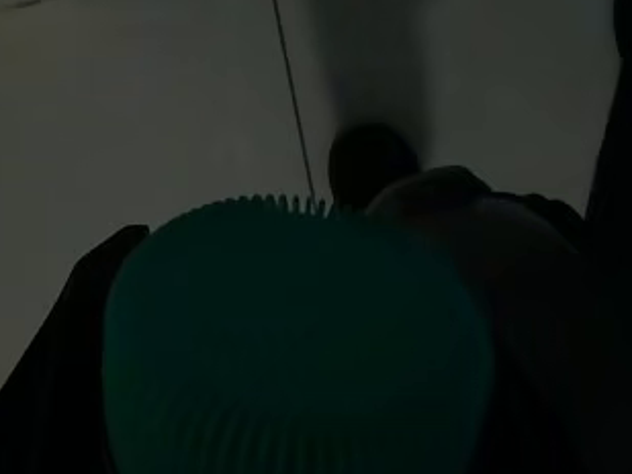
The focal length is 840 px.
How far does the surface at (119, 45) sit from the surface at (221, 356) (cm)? That's roughly 60.2 cm.
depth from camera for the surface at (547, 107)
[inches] Estimated at 26.2 in.
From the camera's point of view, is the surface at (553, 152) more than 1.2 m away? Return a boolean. False
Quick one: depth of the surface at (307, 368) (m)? Close to 0.068 m.
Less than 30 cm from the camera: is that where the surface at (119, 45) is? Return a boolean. False
